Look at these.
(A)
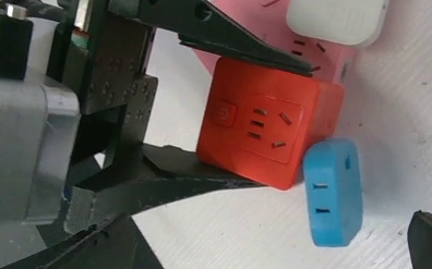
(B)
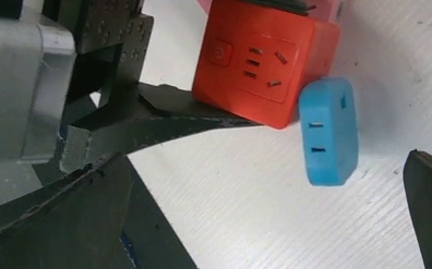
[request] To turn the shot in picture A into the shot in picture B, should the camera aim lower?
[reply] yes
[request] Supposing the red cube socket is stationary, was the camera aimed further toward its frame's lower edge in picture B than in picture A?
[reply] yes
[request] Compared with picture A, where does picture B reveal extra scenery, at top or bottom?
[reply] bottom
